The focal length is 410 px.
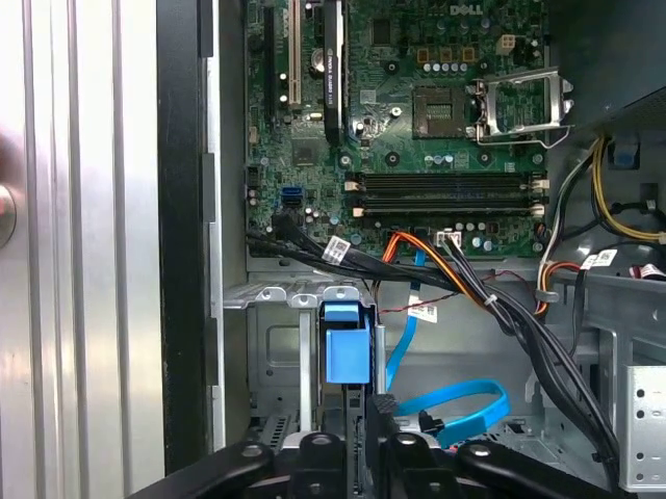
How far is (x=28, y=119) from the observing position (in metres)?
0.362

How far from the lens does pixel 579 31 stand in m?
0.299

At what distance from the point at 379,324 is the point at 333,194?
152 mm

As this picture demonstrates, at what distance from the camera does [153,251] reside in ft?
1.192

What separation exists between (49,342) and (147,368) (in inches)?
3.61

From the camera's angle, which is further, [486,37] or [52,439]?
[52,439]

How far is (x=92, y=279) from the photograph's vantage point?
1.196 feet

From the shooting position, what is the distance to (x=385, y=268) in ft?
0.896

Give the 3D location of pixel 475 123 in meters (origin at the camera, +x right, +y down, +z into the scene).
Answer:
(0.117, -0.106, 0.333)

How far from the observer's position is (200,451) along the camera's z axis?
18.8 centimetres

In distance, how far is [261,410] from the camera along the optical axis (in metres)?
0.358

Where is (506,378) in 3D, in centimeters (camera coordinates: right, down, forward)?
(15.3, 10.9, 35.8)

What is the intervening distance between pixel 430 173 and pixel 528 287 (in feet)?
0.411

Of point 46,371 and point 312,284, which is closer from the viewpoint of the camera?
point 312,284

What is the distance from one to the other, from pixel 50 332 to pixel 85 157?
0.160 m

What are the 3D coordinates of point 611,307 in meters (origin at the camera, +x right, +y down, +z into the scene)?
(0.175, 0.033, 0.255)

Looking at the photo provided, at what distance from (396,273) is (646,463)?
0.160 metres

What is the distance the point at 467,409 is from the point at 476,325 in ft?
0.241

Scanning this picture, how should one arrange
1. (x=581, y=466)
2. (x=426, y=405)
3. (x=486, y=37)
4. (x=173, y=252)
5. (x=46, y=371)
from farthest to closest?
(x=46, y=371) > (x=486, y=37) > (x=581, y=466) > (x=426, y=405) > (x=173, y=252)

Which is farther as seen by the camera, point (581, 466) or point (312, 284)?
point (581, 466)

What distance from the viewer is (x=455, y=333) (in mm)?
358

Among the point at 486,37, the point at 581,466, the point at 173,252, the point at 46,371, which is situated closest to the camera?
the point at 173,252

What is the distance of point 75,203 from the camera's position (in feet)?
1.192
